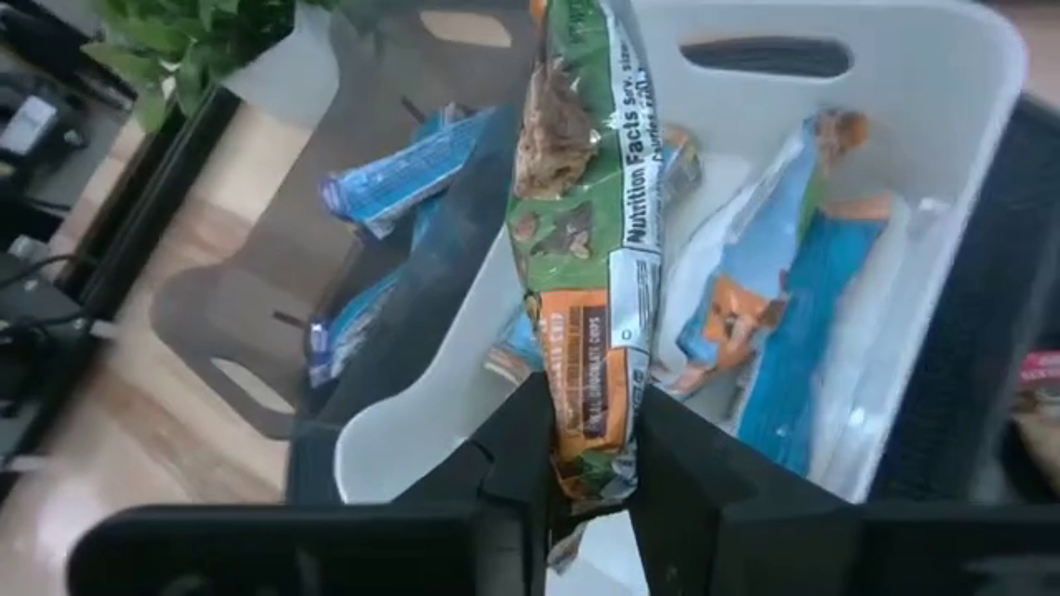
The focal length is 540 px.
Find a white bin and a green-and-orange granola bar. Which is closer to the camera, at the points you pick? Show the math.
White bin: pixel (928, 67), depth ≈ 14.9 cm
Green-and-orange granola bar: pixel (590, 197), depth ≈ 8.8 cm
Depths: 8.8 < 14.9
Answer: green-and-orange granola bar
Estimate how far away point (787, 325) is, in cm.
18.1
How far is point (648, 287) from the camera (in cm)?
8.5
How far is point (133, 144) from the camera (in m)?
0.487
